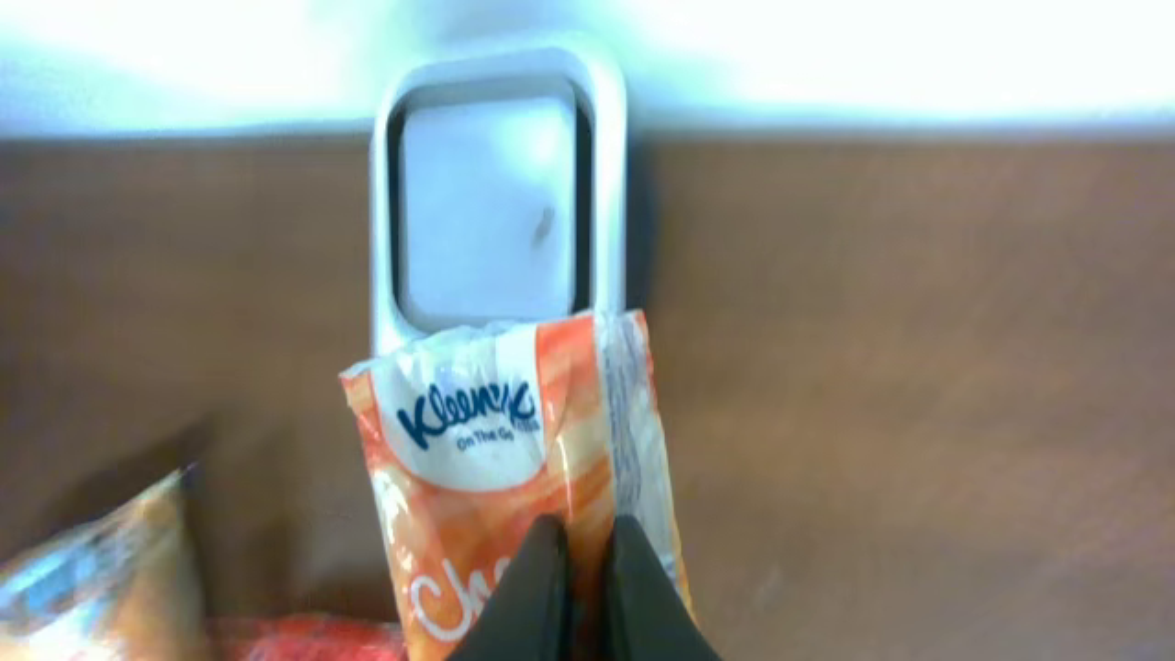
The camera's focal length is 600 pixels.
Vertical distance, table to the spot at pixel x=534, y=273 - 6.8 cm
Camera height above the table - 23.2 cm
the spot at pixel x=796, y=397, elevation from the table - 0.0 cm
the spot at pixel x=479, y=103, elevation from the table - 8.6 cm
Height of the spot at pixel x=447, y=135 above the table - 8.2 cm
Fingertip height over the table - 13.6 cm
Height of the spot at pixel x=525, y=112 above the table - 8.5 cm
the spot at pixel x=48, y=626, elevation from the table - 5.1 cm
